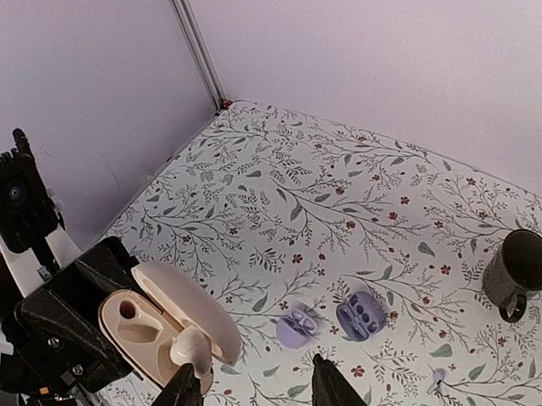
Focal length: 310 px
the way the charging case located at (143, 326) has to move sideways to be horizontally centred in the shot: right.
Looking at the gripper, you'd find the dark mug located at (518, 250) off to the right in this shot.
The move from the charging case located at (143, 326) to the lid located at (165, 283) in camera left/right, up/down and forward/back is 0.012 metres right, 0.019 metres up and 0.005 metres back.
